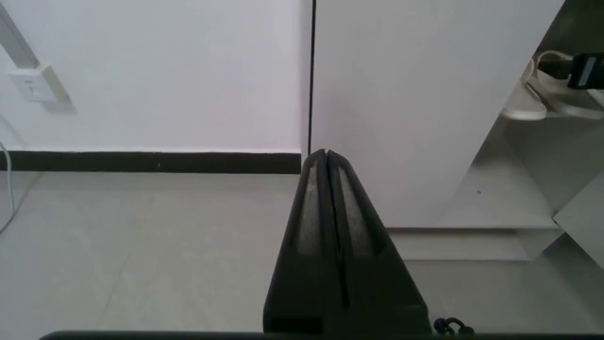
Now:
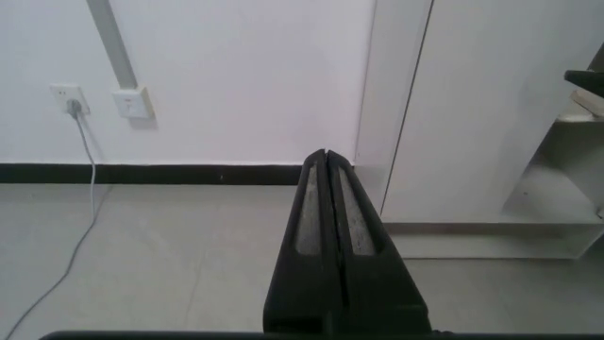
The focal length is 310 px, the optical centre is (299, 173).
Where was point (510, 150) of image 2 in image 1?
[443, 151]
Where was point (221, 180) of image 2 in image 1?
[155, 169]
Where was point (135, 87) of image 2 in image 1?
[36, 66]
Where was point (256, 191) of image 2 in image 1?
[193, 181]
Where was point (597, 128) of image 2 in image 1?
[562, 120]
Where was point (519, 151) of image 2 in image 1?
[455, 152]
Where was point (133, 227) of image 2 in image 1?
[55, 221]
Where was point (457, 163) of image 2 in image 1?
[382, 166]
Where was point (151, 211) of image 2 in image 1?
[77, 203]
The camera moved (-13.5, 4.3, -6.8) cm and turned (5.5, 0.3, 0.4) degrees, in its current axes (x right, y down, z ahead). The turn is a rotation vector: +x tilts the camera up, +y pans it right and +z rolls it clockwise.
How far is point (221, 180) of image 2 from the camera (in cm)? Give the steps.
In image 1: (155, 169)
Lens distortion: small
With the camera's turn undone = (155, 169) rotated by (-5.5, -0.3, -0.4) degrees = (153, 200)
Disparity in x = 153 - 221 = -68 px
Pixels from centre = 153 - 299 = -146 px
Depth = (focal length * move right - pixels from centre * move ahead) / disparity = (310 * (-13.5) - (-146) * (-6.8)) / (-68) = (-4185 - 992.8) / (-68) = -5177.8 / (-68) = 76.1 cm
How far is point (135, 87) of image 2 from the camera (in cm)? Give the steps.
In image 1: (36, 66)
Lens distortion: small
With the camera's turn undone = (36, 66) rotated by (-5.5, -0.3, -0.4) degrees = (40, 100)
Disparity in x = 40 - 135 = -95 px
Pixels from centre = 40 - 299 = -259 px
Depth = (focal length * move right - pixels from centre * move ahead) / disparity = (310 * (-13.5) - (-259) * (-6.8)) / (-95) = (-4185 - 1761.2) / (-95) = -5946.2 / (-95) = 62.6 cm
